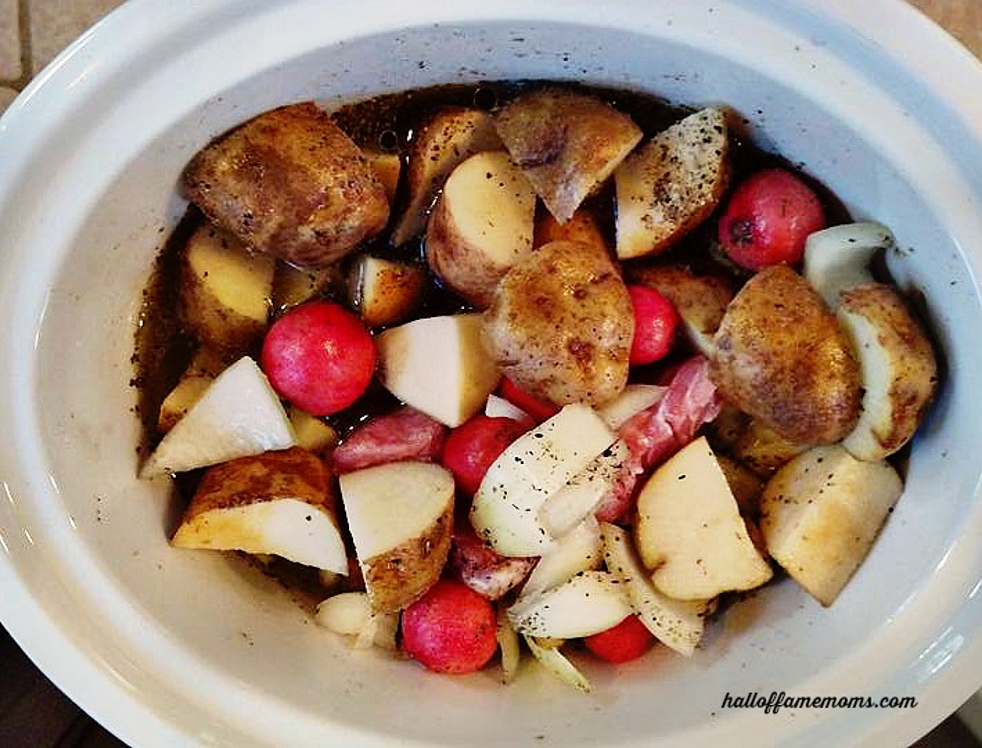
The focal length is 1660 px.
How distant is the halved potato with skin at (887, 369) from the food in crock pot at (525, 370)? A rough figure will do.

Roughly 11 cm.

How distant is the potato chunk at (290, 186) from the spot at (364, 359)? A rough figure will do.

Roughly 7 cm.

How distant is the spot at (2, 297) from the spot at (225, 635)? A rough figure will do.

Roughly 13 cm.

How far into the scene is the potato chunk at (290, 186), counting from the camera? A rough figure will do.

Roughly 51 cm.

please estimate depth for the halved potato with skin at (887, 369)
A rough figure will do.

Roughly 51 cm.

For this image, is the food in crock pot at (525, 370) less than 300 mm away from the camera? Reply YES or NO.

NO.

